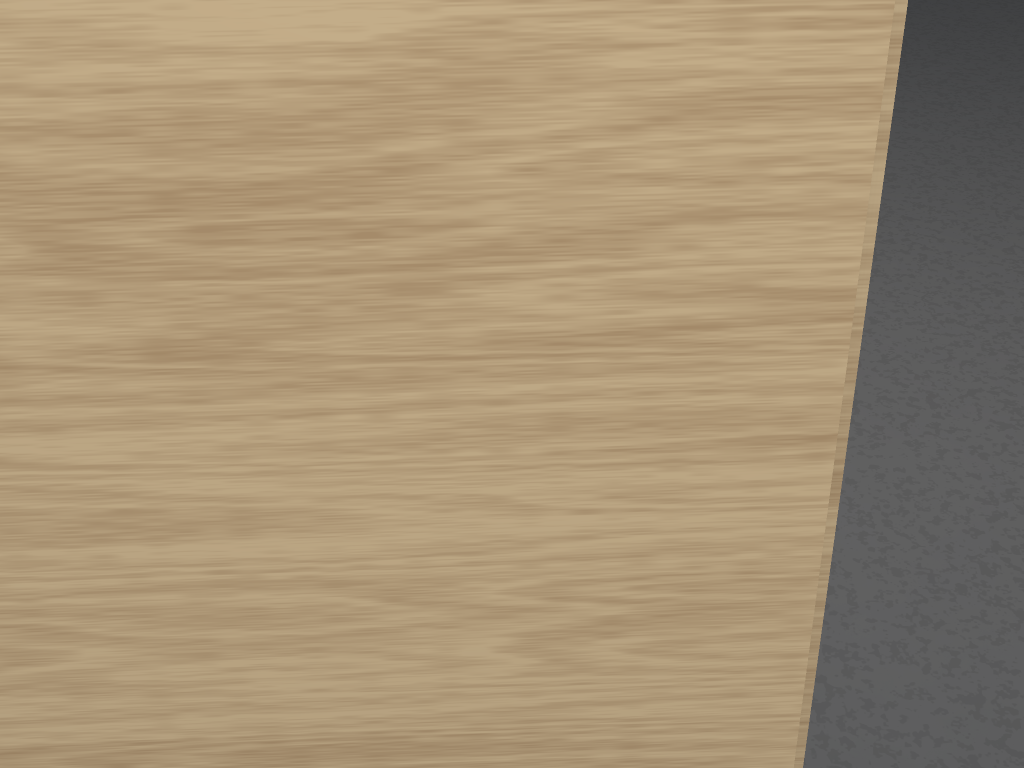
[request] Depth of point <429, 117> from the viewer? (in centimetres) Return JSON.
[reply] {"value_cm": 49.4}
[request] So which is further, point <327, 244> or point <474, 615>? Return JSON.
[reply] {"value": "point <474, 615>"}
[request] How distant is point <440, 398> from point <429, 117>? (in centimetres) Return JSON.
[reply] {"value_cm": 11.6}
